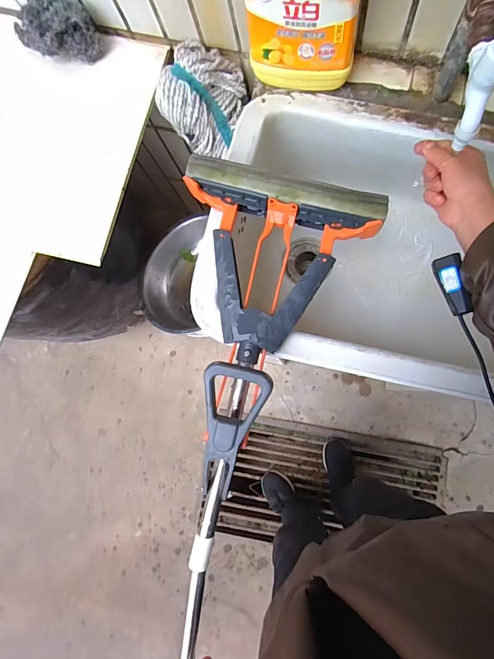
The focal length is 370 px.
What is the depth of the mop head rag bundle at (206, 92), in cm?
64.9
